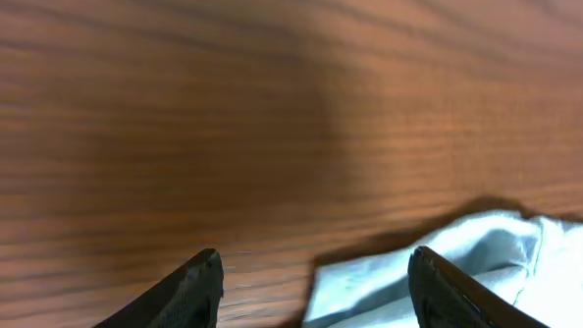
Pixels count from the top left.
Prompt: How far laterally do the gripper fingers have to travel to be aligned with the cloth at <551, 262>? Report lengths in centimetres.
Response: right: 13.7

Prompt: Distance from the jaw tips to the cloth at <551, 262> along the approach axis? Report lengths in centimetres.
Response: 6.7

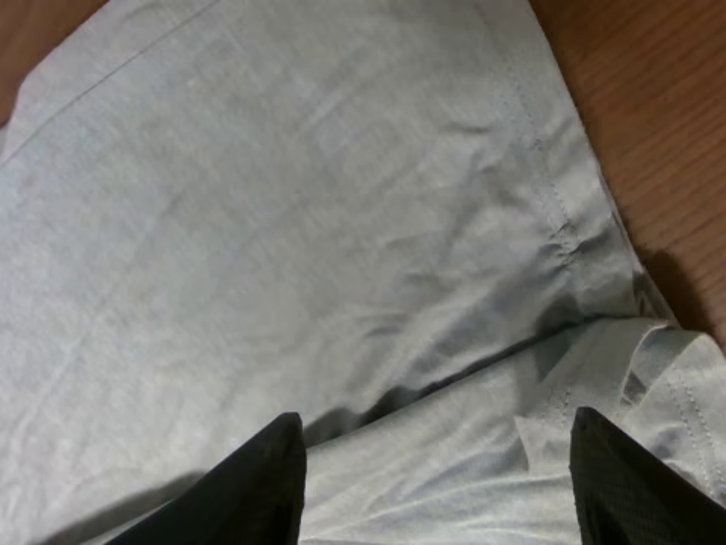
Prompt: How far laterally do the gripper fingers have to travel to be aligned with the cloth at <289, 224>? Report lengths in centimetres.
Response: left: 5.7

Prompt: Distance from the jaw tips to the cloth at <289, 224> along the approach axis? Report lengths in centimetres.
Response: 11.0

